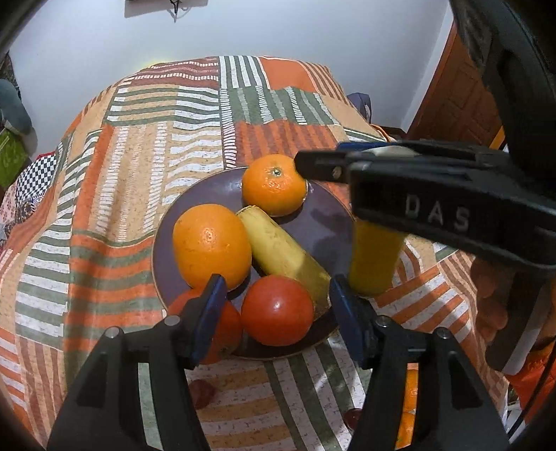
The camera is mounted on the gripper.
Is the distance from the camera to the surface at 163,358 smaller than the distance from the camera to the surface at 358,301? Return a boolean.
True
Given the surface at 292,331 and the surface at 118,199, return the one farther from the camera.
The surface at 118,199.
Is the surface at 367,105 nearer the camera than the surface at 249,352 is? Return a boolean.
False
Say the depth of the surface at 247,323.
~12.4 centimetres.
